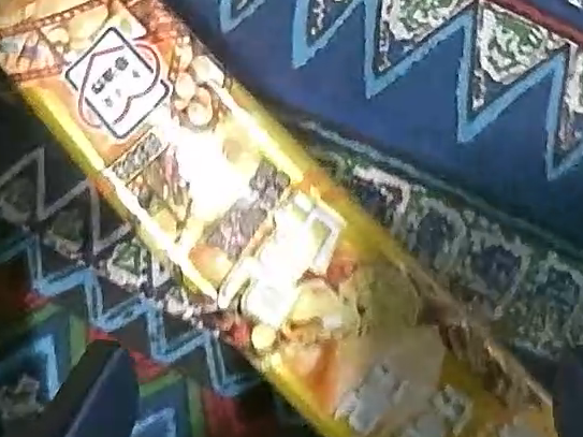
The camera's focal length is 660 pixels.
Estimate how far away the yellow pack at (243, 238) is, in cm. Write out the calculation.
Real span ≈ 3.7 cm
Endpoints: (192, 288), (317, 167)
Span in pixels = √((317 - 192)² + (288 - 167)²) = 174 px
Distance = focal length · real span / span in pixels = 660 · 3.7 / 174 = 14.0 cm
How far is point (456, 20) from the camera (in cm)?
16.7
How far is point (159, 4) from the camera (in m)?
0.144
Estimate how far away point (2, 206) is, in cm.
16.7
